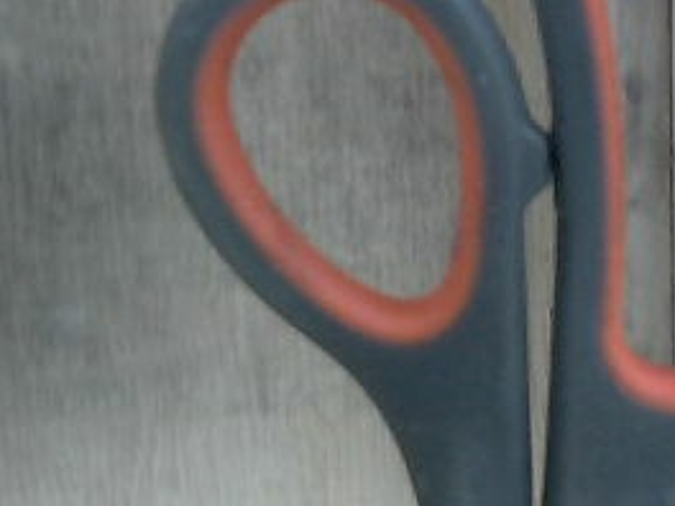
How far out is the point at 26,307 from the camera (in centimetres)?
23.9

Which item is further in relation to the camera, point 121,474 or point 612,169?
point 121,474

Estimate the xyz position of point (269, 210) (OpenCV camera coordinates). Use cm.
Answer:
(-0.8, -0.5, 14.2)

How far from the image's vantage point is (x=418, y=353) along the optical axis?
0.468 feet

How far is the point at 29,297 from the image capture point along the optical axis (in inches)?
9.40

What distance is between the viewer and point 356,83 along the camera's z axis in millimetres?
236

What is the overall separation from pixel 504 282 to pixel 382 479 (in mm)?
126

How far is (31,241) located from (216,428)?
5.3cm

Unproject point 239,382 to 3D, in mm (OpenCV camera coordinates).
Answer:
(-20, 26, 249)

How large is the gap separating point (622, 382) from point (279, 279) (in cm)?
4.4

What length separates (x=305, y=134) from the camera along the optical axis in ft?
0.779

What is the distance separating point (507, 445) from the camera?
14.6cm

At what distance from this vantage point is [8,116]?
9.03 inches

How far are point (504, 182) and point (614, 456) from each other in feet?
0.123

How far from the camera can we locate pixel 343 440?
255 millimetres

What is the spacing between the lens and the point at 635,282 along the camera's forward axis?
217mm

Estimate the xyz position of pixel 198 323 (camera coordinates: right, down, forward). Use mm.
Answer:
(-28, 14, 245)

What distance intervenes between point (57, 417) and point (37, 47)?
0.074 m

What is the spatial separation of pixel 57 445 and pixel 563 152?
145 mm

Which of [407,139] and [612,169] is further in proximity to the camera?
[407,139]
